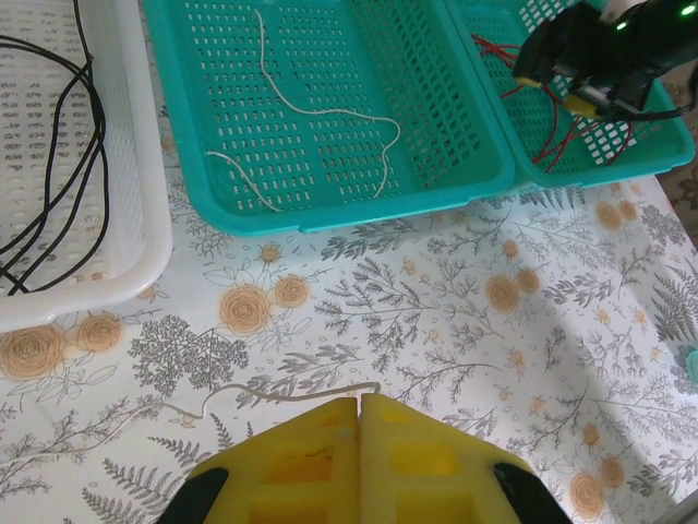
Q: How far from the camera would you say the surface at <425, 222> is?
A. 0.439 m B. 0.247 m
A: A.
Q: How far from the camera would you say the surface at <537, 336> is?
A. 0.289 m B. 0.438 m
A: B.
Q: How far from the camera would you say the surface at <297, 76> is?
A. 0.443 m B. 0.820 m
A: A.
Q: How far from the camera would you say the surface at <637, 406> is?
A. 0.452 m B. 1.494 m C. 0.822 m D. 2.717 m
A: A.
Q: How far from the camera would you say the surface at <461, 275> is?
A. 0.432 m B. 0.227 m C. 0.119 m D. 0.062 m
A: A.
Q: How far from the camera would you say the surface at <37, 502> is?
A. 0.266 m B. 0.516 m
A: A.
